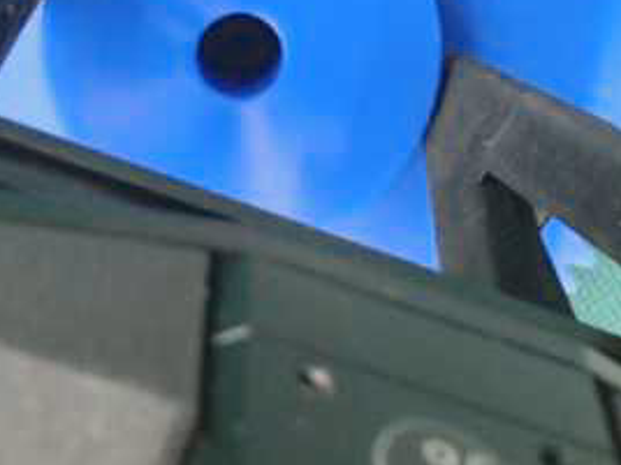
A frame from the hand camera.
(1) How far does the point at [86, 121] lie from the point of view of this shot?
Solution: 17.9 cm
(2) what depth is the point at [68, 278] at
Solution: 9.7 cm
(3) How far into the scene is the point at [249, 456], counting from the camera?
Solution: 8.6 cm
